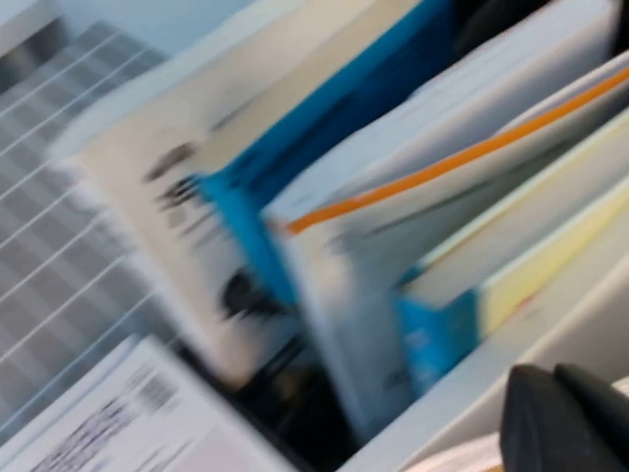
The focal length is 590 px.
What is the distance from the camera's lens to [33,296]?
52.8cm

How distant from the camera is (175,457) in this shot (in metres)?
0.395

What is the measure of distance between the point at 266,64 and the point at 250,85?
1.2 cm

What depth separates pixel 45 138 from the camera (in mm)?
621

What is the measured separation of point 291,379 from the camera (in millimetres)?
395

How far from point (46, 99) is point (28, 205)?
139 millimetres

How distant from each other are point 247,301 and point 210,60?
145 millimetres

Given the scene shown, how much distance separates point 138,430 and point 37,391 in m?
0.125

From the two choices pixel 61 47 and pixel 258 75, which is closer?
pixel 258 75

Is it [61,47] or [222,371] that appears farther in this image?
[61,47]

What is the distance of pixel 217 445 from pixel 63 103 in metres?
0.431

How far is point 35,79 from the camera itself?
0.664 m

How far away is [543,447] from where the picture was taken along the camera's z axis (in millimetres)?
91

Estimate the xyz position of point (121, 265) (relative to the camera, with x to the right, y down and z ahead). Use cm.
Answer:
(-17.3, 1.5, 54.2)

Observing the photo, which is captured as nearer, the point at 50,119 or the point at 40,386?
the point at 40,386

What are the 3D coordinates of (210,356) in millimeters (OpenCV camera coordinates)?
(-62, 66, 366)

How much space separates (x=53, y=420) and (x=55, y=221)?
0.219m

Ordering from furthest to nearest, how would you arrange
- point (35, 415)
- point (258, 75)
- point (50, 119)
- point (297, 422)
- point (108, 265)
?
point (50, 119) → point (108, 265) → point (35, 415) → point (297, 422) → point (258, 75)

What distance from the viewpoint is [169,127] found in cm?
25.7

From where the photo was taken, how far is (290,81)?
0.938 feet

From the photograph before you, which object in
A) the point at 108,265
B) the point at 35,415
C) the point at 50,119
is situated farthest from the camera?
the point at 50,119

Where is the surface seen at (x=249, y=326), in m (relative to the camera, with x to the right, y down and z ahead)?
(-0.039, 0.048, 0.363)

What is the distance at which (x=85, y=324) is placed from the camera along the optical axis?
20.20 inches
